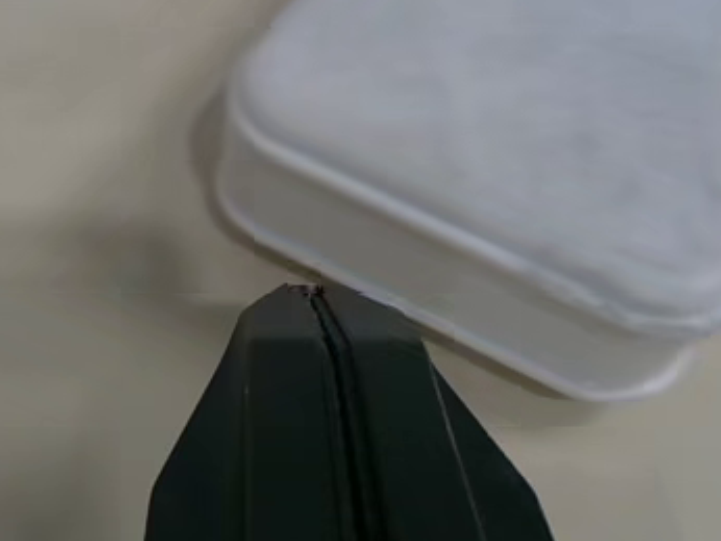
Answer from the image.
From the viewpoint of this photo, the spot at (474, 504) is 0.063 metres away.
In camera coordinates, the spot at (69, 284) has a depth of 0.125 metres.
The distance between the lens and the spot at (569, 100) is 0.123 metres.
